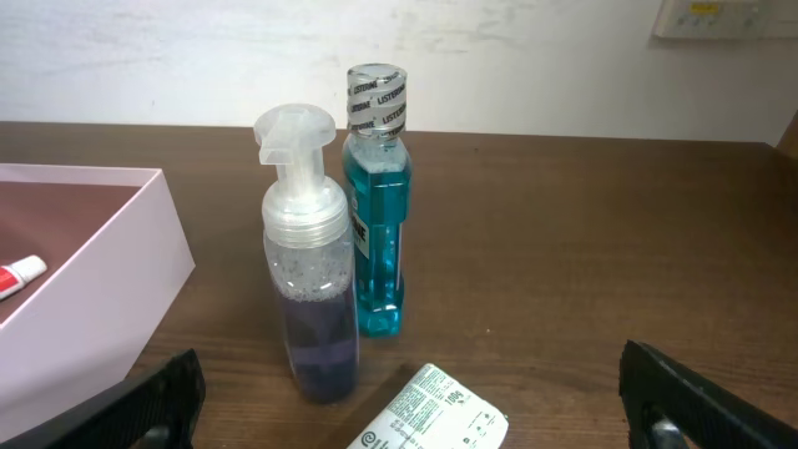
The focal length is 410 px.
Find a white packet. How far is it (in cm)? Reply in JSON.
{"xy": [437, 417], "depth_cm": 20.7}
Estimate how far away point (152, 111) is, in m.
0.59
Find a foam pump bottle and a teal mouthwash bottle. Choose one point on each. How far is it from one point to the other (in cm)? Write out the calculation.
Foam pump bottle: pixel (308, 247), depth ≈ 18.6 cm
Teal mouthwash bottle: pixel (375, 151), depth ≈ 21.5 cm
Offset across the image ≈ 5.7 cm
Depth offset = 21.5 - 18.6 = 2.9 cm
Straight-line distance = sqrt(offset across the image^2 + depth offset^2) = sqrt(5.7^2 + 2.9^2) = 6.4 cm
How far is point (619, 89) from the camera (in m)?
0.57
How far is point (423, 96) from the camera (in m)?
0.58
